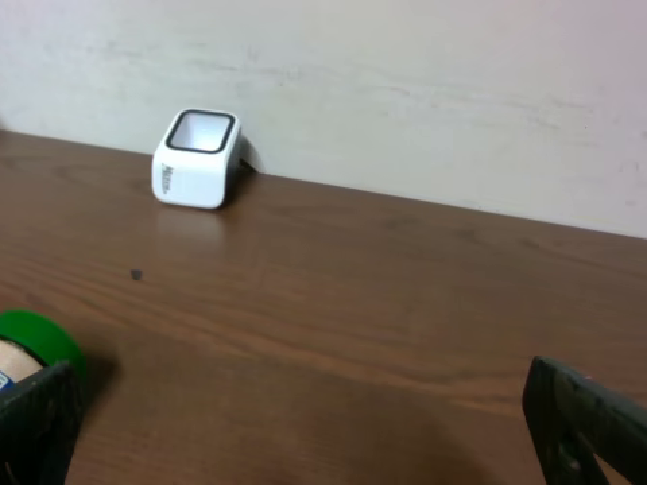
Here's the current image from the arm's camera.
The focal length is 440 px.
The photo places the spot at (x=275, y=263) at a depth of 0.43 m.
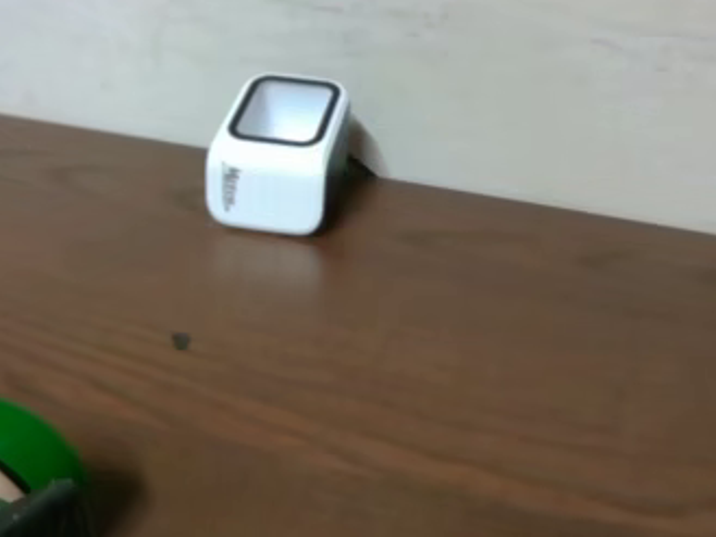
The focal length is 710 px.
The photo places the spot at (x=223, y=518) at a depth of 0.30 m.
